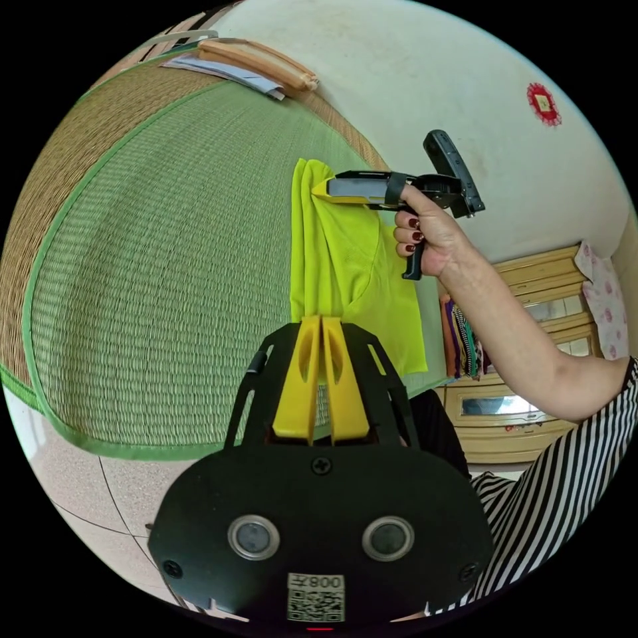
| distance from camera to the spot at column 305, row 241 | 11.8 inches |
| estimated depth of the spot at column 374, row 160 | 30.4 inches |
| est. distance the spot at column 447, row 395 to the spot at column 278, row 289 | 102.0 inches |
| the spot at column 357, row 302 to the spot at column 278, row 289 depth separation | 2.3 inches |
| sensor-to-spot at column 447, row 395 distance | 78.8 inches |
